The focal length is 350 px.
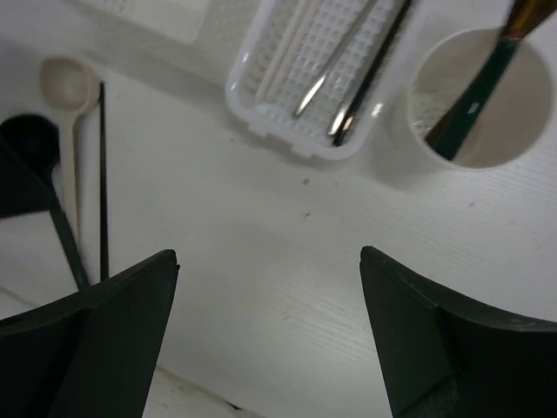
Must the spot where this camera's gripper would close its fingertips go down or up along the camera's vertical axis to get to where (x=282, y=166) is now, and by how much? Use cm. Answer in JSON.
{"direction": "up", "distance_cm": 5.6}

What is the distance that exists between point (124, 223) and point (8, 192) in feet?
0.282

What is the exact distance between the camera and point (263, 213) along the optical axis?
0.287m

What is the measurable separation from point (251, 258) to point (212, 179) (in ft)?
0.242

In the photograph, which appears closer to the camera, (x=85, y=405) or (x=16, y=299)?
(x=85, y=405)

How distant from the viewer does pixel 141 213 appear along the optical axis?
0.303 m

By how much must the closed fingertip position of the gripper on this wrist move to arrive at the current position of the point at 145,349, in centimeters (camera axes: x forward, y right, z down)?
(-3.6, -4.0, 2.7)

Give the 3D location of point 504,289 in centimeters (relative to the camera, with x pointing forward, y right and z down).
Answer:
(26.2, 17.3, 6.0)

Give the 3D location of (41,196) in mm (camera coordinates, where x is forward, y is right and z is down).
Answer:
(276, -194, -12)

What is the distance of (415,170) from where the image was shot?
0.266m

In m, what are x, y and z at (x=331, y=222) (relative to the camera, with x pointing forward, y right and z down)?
(0.279, 0.041, 0.009)

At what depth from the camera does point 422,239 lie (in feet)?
0.883

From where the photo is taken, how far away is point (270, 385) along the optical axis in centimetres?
29.6

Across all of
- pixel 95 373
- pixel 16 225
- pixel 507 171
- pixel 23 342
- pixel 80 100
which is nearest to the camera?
pixel 23 342

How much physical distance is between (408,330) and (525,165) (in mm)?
228

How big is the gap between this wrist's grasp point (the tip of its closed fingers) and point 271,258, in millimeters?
141

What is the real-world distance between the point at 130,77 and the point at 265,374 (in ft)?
0.927

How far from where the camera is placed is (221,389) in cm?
30.3

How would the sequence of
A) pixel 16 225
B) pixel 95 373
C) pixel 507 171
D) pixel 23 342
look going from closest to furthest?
pixel 23 342 → pixel 95 373 → pixel 507 171 → pixel 16 225

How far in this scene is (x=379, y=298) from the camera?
0.121 metres

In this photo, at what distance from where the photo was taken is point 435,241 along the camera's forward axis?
10.54 inches

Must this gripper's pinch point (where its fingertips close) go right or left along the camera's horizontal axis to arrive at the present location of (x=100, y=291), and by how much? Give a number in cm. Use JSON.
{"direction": "left", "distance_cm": 4.5}

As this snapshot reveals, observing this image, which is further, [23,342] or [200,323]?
[200,323]

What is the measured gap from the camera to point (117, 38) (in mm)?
294

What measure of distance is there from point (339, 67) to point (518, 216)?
177 millimetres

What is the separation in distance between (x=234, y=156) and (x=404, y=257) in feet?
0.525

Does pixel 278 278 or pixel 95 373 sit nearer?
pixel 95 373
